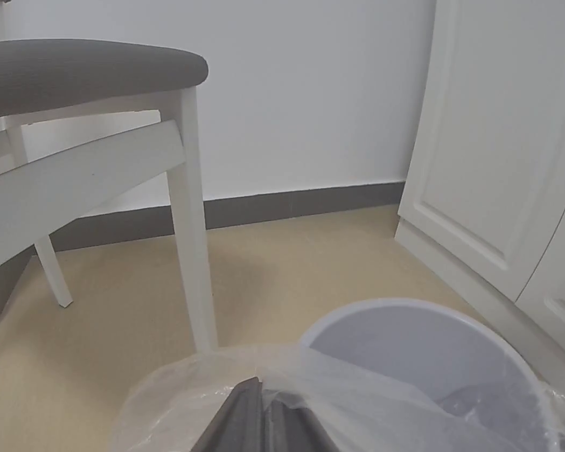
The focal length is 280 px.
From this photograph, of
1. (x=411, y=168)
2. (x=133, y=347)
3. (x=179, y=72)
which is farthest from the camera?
(x=411, y=168)

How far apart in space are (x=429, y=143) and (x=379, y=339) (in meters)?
0.563

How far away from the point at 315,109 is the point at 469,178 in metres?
0.441

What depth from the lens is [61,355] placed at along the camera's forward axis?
0.385m

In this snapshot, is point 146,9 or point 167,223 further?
point 167,223

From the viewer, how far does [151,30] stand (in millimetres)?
510

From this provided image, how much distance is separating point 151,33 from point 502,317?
999 mm

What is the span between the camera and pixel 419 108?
88.3cm

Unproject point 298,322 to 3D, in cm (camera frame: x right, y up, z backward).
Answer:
(3.2, -19.0, -53.0)

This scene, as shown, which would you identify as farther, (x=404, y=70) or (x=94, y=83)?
(x=404, y=70)

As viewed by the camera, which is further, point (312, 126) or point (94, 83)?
point (312, 126)

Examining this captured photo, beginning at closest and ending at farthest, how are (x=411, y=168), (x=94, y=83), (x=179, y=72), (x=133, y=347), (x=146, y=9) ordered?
(x=94, y=83), (x=179, y=72), (x=133, y=347), (x=146, y=9), (x=411, y=168)

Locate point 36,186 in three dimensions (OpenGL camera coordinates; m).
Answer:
(-0.122, 0.021, -0.108)

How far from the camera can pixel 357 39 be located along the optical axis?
0.696 meters

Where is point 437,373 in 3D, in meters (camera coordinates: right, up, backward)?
(0.162, -0.150, -0.247)

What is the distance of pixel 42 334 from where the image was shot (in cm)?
41.2

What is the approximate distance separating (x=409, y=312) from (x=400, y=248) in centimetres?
58.4

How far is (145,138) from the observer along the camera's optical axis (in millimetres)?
188

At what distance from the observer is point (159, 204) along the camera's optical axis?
71.6 cm

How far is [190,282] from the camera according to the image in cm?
31.3

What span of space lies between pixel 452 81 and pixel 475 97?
74mm

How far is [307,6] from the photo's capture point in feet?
1.989

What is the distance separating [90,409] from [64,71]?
45.9cm
